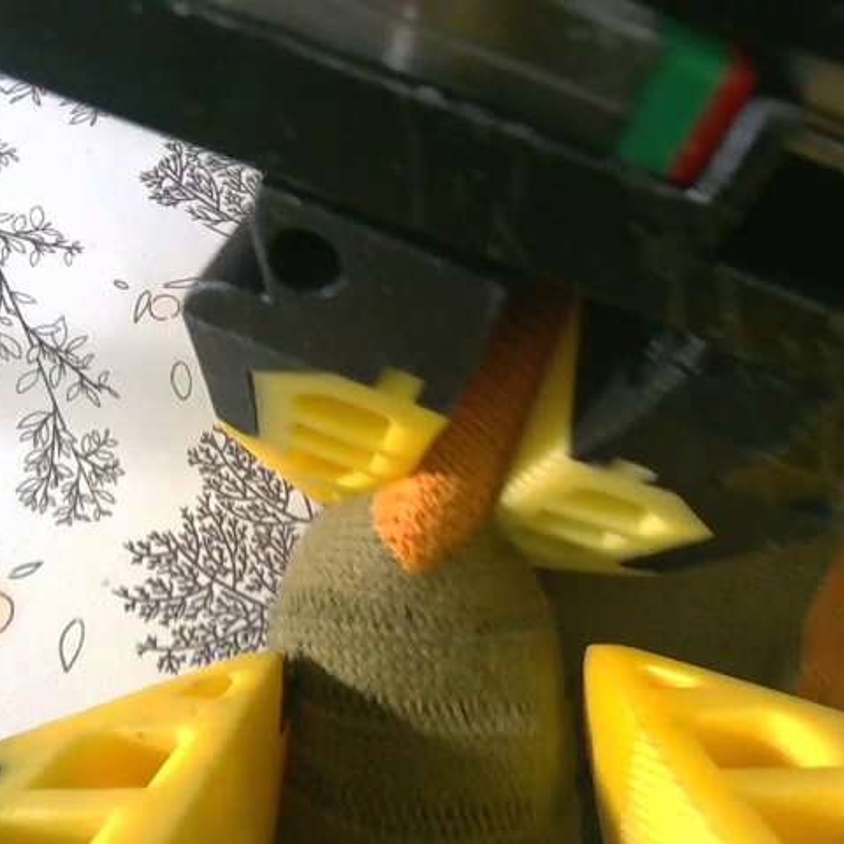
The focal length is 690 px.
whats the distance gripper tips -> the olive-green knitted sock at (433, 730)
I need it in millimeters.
10 mm
